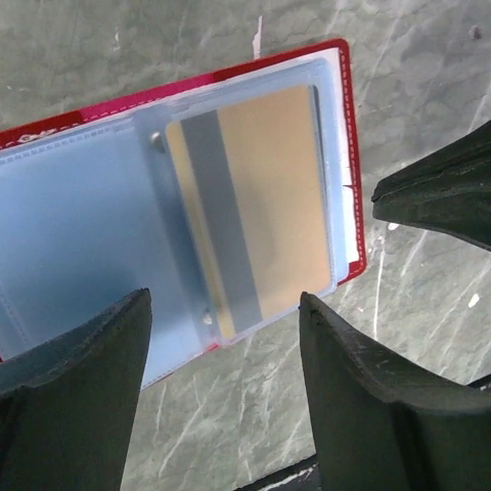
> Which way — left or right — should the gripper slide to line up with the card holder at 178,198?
left
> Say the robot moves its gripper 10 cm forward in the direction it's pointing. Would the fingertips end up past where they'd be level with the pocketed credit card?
yes
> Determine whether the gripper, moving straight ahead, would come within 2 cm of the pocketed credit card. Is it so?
no
